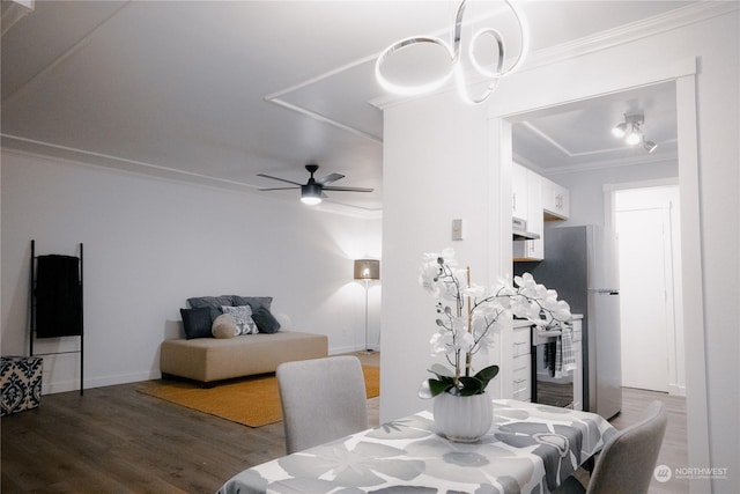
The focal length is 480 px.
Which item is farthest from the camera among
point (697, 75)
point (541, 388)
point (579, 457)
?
point (541, 388)

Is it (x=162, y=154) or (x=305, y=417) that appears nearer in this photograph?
(x=305, y=417)

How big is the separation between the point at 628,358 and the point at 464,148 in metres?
4.08

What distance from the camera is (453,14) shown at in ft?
7.61

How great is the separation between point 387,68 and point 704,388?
7.68ft

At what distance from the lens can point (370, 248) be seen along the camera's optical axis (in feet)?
28.8

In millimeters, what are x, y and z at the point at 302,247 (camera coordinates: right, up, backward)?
(-1085, 0, -7656)

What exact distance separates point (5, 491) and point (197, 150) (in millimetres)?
3197

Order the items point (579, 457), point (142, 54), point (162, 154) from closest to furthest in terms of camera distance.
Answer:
point (579, 457)
point (142, 54)
point (162, 154)

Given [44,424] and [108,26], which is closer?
[108,26]

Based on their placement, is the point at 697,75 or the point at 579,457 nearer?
the point at 579,457

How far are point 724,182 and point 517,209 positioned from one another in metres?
1.90

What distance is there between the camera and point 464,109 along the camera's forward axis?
2982 mm

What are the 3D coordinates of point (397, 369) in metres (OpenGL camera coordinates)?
(0.18, -0.81, -3.16)

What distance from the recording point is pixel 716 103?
7.13 ft

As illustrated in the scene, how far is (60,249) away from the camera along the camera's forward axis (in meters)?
5.05

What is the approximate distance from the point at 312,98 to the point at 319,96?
73 mm

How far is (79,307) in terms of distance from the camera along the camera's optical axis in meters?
4.97

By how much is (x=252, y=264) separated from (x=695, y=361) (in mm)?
5757

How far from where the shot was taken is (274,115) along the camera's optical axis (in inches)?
148

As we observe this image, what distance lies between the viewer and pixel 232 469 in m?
2.94

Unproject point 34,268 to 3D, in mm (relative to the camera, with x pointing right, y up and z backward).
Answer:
(-3435, -225, -4879)

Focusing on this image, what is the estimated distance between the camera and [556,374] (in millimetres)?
3627
